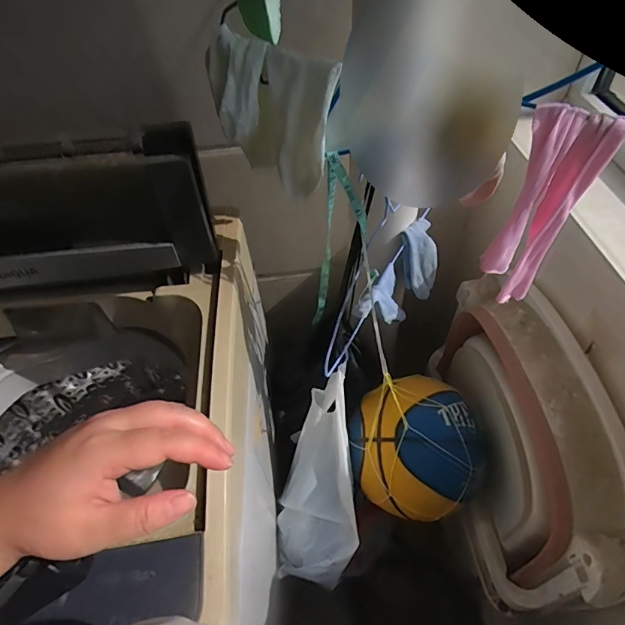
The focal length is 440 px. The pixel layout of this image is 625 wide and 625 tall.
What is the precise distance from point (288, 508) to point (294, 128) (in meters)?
0.593

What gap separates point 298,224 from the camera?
86.8cm

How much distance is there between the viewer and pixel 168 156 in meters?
0.485

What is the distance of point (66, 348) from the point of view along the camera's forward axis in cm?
74.5

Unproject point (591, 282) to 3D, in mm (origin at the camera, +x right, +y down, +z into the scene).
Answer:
(334, -36, 527)

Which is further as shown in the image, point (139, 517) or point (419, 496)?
point (419, 496)

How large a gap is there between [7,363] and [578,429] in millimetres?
854

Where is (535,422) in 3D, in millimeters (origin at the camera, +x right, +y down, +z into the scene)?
(288, 143, 570)

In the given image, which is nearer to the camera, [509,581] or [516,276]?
[516,276]

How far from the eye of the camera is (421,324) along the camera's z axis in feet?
3.006

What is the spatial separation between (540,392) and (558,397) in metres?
0.021

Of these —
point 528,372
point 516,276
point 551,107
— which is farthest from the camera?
point 528,372

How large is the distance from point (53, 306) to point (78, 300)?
0.039 meters

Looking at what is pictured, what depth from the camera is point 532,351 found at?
1.989 ft

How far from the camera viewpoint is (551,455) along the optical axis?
1.810 feet

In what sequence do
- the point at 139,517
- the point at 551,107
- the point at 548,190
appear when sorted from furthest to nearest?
1. the point at 548,190
2. the point at 551,107
3. the point at 139,517

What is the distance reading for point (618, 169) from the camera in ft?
1.924

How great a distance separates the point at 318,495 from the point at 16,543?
0.534 meters

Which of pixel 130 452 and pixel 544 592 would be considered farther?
pixel 544 592

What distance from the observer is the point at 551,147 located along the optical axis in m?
0.360

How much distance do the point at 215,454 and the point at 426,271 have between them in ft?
1.671

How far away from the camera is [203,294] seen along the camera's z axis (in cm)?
59.4

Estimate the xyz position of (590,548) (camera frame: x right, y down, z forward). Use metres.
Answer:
(0.321, 0.273, 0.509)
